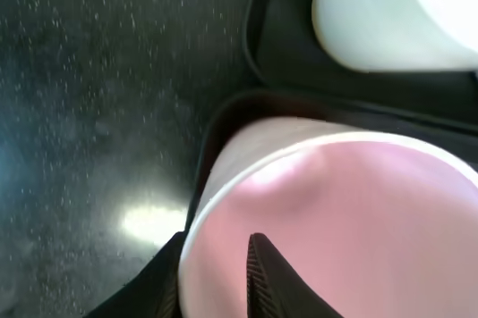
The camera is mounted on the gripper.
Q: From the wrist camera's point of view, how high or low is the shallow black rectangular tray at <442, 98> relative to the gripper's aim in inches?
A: 1.5 inches up.
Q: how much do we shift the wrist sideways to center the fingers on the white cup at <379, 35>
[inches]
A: 2.1 inches to the right.
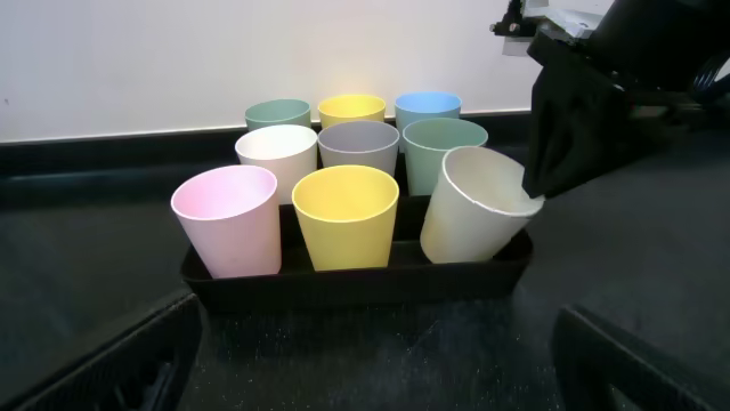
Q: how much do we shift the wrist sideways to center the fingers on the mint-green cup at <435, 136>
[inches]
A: 2.3 inches to the right.
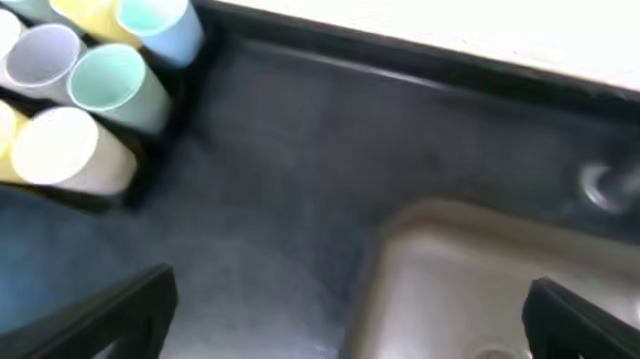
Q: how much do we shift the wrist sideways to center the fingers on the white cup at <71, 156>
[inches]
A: 10.4 inches to the left.
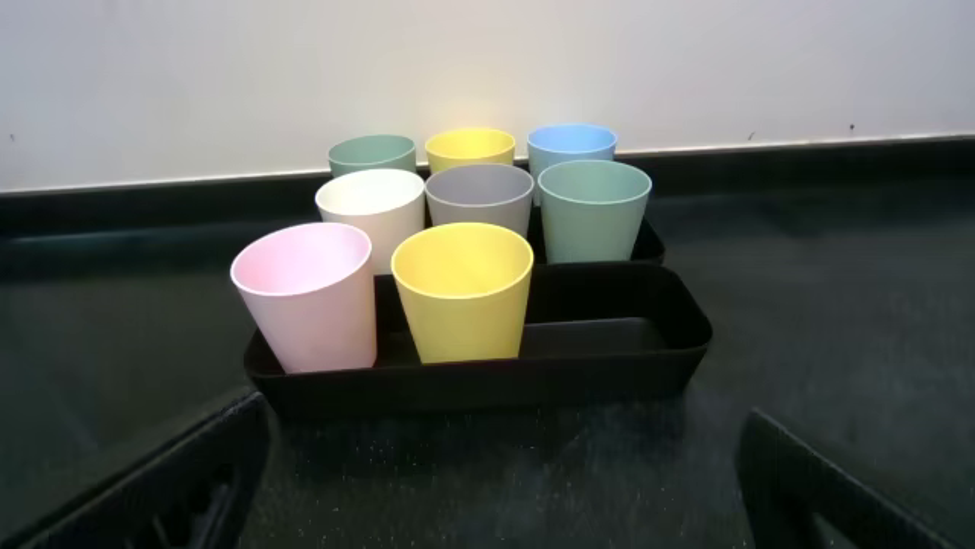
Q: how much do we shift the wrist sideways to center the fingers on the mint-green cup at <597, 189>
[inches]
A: 2.8 inches to the right.
